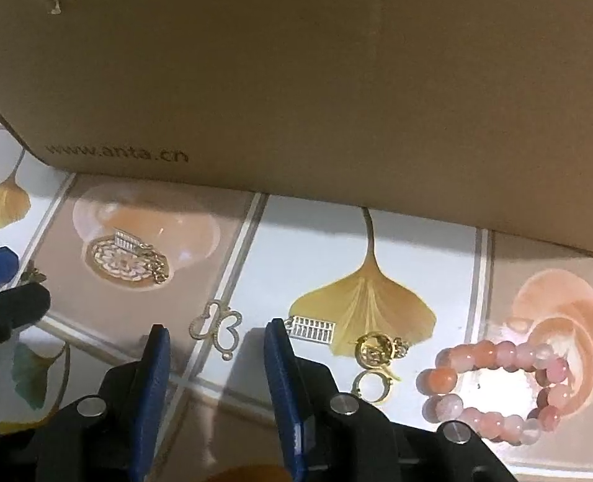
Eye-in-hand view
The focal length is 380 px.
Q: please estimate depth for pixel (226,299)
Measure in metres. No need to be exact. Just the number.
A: 0.14
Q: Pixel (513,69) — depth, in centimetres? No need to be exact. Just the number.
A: 8
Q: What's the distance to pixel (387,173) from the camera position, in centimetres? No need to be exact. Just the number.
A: 13
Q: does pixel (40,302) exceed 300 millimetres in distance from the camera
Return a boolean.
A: false
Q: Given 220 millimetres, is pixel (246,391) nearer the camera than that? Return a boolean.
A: true
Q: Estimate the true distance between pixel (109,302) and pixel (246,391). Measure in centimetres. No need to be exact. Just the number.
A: 7
